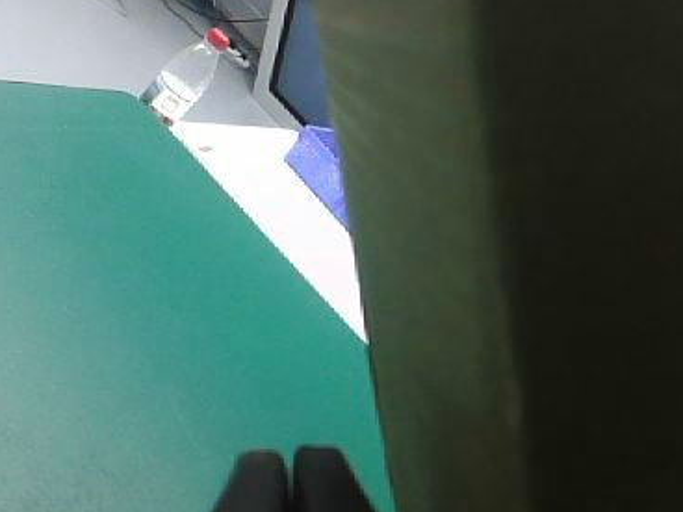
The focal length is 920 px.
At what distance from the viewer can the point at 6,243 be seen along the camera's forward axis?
58.8 centimetres

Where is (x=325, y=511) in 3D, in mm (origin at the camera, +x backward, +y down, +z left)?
(-97, 27, 2)

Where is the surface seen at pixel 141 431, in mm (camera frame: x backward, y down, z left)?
(-551, 107, 122)

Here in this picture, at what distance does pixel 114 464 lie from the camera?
51.1 cm

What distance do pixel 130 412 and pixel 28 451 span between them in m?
0.09

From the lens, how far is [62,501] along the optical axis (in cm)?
46.5

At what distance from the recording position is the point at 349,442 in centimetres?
72.3

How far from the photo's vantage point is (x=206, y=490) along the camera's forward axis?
55.4 centimetres

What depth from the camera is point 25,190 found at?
652mm

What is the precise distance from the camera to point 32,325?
1.796 ft

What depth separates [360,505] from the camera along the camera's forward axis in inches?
3.88

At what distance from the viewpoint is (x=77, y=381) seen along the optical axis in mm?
540

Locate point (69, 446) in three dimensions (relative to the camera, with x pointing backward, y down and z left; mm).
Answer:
(-497, 105, 150)
